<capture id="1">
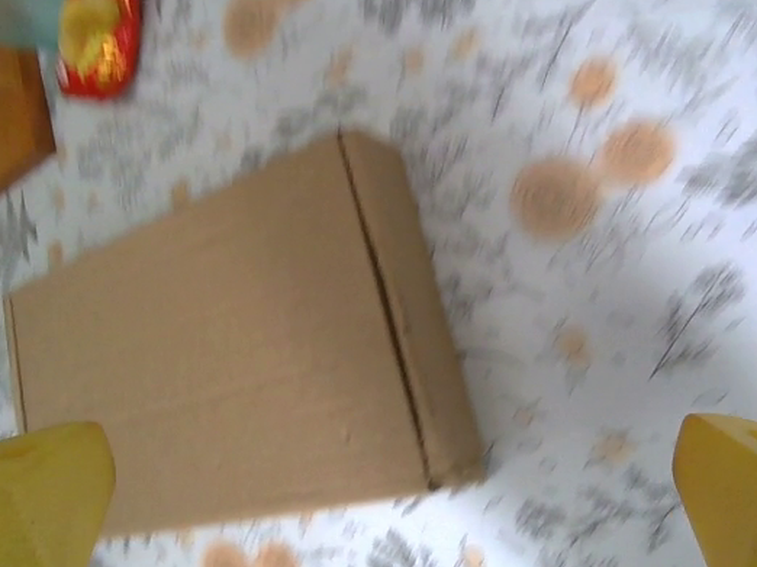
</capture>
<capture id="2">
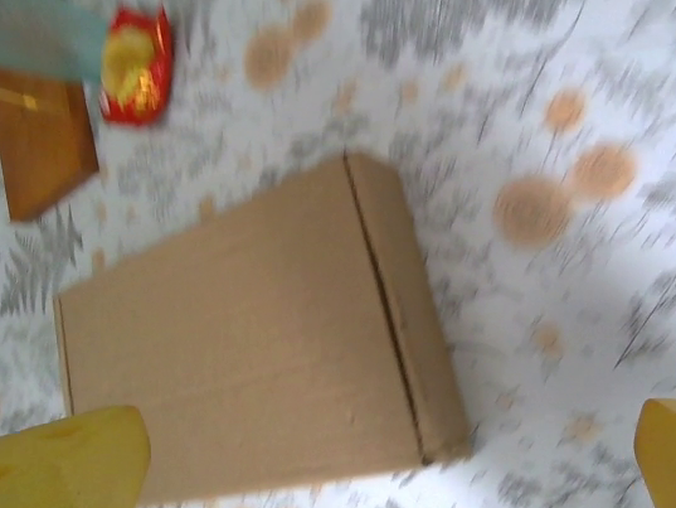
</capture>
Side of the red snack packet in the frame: left.
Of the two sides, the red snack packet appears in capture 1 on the left.
